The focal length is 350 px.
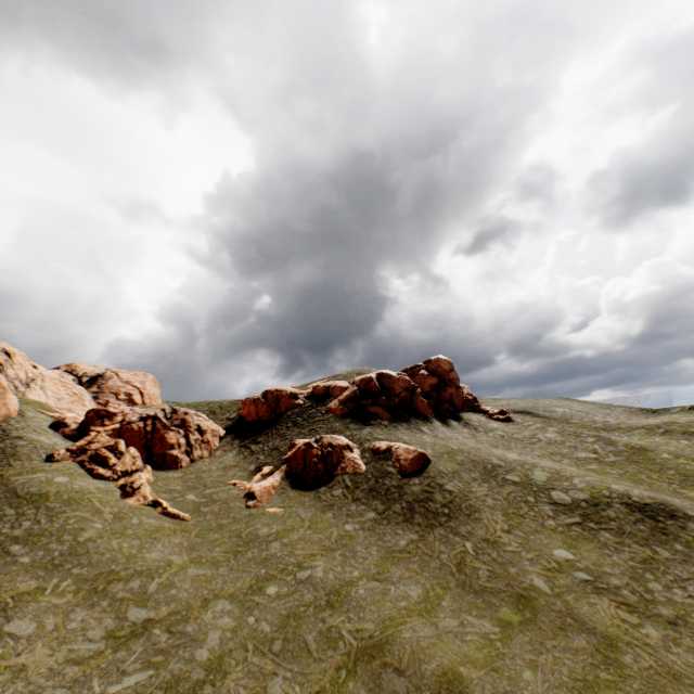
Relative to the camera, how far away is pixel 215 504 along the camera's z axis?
83.6ft

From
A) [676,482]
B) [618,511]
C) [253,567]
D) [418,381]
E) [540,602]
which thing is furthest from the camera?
[418,381]

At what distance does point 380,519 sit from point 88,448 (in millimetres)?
22255

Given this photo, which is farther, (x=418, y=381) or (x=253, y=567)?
(x=418, y=381)

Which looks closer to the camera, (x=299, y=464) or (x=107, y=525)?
(x=107, y=525)

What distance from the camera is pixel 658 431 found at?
156ft

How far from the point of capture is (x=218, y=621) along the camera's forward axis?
15.3 meters

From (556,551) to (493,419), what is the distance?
84.3 ft

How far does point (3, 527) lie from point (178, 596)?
9934mm

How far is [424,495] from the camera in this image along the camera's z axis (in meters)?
24.6

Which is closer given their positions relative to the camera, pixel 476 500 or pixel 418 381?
pixel 476 500

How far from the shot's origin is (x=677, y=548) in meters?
20.4

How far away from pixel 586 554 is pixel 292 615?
54.9 feet

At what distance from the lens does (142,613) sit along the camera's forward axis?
15203mm

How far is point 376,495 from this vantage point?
25344 mm

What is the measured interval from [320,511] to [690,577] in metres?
21.0

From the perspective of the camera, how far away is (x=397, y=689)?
12.5 meters

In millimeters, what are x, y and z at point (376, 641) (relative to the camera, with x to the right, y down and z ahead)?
(1231, 12157, 14328)

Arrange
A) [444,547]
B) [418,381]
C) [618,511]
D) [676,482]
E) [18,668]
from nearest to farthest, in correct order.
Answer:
1. [18,668]
2. [444,547]
3. [618,511]
4. [676,482]
5. [418,381]

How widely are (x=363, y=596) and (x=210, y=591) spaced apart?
7437mm

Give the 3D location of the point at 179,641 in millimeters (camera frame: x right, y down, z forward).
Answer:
(-6846, 12031, 14180)

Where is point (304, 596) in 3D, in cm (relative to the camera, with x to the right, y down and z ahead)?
(-208, 1211, 1681)

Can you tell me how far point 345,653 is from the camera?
13953 millimetres
